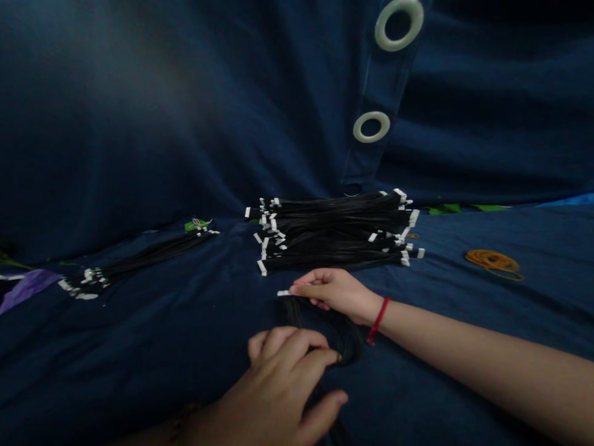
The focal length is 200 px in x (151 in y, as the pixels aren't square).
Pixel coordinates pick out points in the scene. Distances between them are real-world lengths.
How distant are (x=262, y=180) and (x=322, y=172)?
0.491 ft

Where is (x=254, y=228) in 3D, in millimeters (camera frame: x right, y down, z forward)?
(-121, 19, 552)

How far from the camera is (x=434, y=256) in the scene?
374 millimetres

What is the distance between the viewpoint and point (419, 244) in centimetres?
41.8

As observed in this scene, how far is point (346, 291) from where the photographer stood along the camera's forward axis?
0.249m

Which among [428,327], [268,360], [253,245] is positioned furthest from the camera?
[253,245]

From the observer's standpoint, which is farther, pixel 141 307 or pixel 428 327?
pixel 141 307

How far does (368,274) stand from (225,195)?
43.0 centimetres

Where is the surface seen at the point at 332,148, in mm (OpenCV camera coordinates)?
(76, -220, 438)

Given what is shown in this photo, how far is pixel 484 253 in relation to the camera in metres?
0.360

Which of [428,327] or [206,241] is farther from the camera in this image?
[206,241]

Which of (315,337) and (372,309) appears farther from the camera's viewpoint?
(372,309)

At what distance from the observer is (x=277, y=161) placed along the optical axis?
458 mm

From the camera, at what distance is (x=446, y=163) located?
0.465 metres

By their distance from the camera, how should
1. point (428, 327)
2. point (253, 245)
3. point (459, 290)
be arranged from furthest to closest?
point (253, 245)
point (459, 290)
point (428, 327)

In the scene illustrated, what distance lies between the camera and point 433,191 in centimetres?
52.1

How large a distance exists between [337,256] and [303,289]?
128mm

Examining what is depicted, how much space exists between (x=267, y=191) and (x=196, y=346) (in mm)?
424

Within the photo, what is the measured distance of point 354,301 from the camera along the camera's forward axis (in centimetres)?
23.9

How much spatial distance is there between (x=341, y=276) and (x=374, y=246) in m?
0.142

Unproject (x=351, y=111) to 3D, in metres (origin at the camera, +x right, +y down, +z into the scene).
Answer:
(0.106, -0.291, 0.392)

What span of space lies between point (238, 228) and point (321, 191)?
26.6cm

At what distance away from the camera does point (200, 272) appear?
397 millimetres
